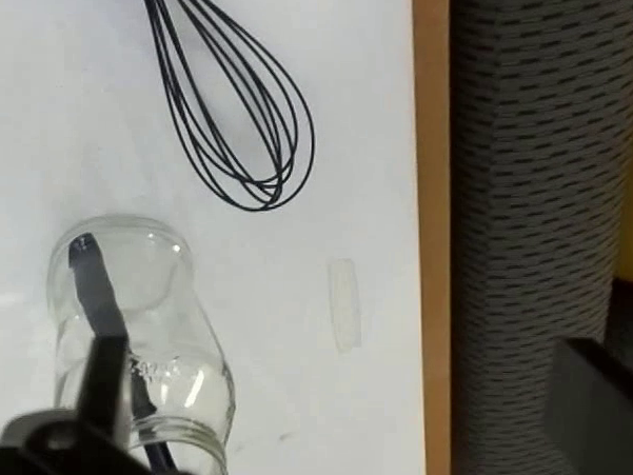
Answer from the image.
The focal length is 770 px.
Estimate the distance that separates the surface at 13,73 and the surface at 50,388.
I get 21.3 cm.

For this image, determine the depth of the surface at 449,259.
58.8 cm or so.

please estimate depth for the surface at 285,51
42.1 cm, roughly.

Depth reading at the surface at 13,73?
It's 38.0 cm away.

